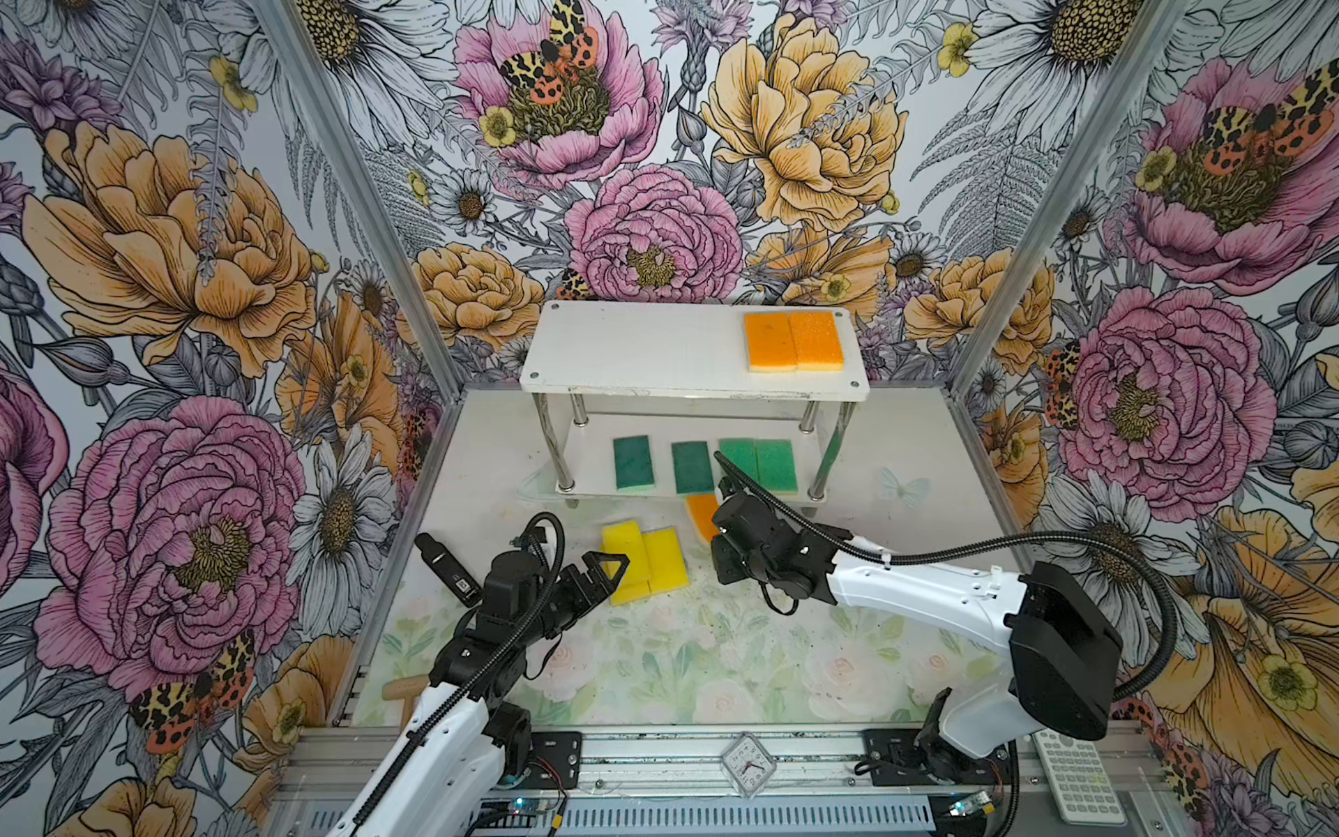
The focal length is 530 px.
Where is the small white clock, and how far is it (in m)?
(745, 763), 0.735 m
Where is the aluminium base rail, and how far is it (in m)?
(636, 783), 0.744 m
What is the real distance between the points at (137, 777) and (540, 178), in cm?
94.2
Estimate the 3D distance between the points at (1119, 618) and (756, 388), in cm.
67.5
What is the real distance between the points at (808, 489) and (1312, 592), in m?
0.608
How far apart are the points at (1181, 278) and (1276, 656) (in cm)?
48.3
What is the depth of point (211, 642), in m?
0.632
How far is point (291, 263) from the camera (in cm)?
76.9
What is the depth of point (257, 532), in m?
0.705
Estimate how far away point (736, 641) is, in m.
0.867
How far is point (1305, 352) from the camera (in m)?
0.582
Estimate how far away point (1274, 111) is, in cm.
61.0
